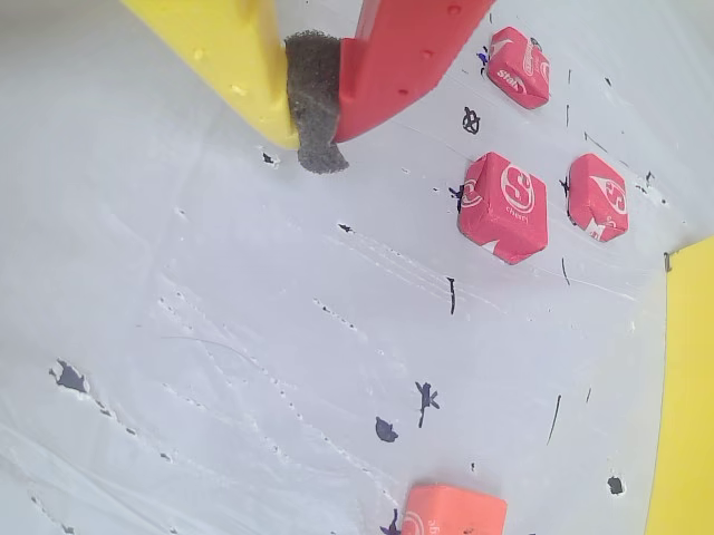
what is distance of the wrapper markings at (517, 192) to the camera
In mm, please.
184 millimetres

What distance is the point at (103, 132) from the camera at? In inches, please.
4.8 inches

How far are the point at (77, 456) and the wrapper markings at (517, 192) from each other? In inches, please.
10.1 inches

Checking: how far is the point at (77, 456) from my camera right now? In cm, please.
9.8 centimetres

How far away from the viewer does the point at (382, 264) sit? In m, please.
0.159 metres

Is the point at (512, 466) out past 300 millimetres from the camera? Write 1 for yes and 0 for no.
0

